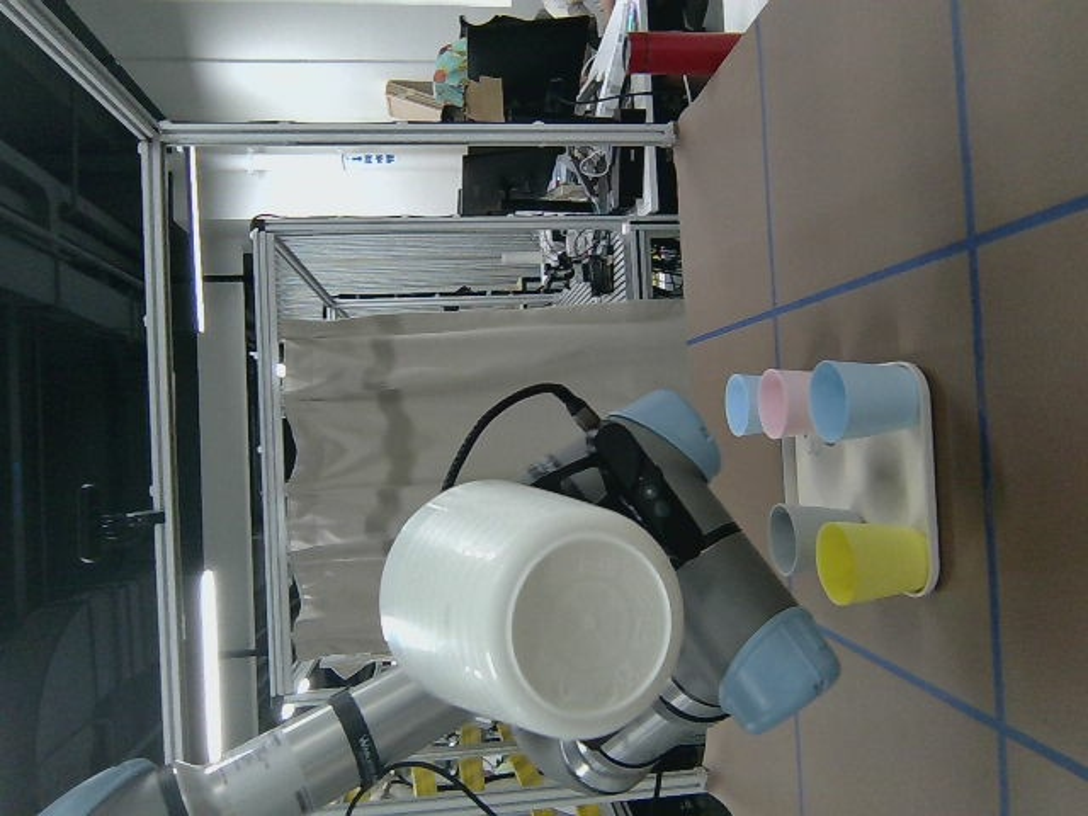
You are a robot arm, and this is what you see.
**Plotting raw top-origin pixel (x, y) centers on a standard y-up chart, which point sits nearer the chart's top, the yellow cup at pixel (867, 561) or the pink cup at pixel (784, 390)?**
the yellow cup

**If the image is read out row by row starting from the top, is the pink cup at pixel (784, 390) reached before the yellow cup at pixel (867, 561)?**
yes

**If every pixel's y were replaced by height minus y, which side would the yellow cup at pixel (867, 561) land on, right or left?**
right

